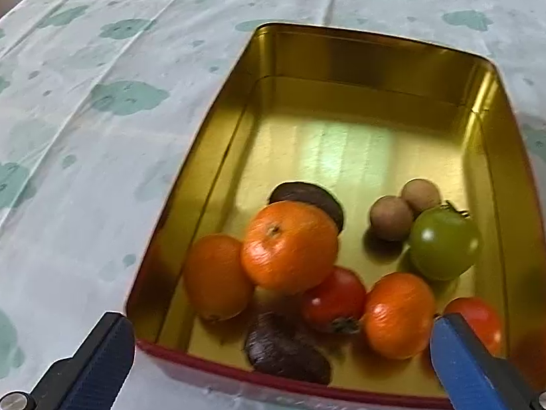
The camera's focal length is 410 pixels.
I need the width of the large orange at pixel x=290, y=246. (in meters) approximately 0.039m
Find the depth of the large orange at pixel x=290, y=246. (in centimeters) approximately 16.0cm
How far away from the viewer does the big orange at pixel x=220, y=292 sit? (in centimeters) approximately 17.5cm
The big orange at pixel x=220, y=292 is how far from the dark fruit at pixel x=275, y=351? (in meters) approximately 0.041m
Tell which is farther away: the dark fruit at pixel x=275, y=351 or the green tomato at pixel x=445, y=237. the green tomato
